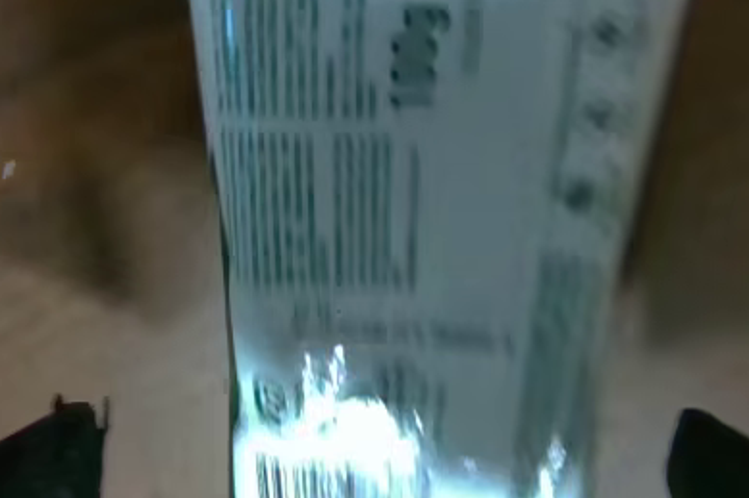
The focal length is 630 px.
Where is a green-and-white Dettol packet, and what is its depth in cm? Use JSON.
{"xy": [436, 58], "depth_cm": 6.6}
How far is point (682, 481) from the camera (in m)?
0.091
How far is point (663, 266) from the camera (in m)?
0.106
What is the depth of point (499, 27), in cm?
6.5
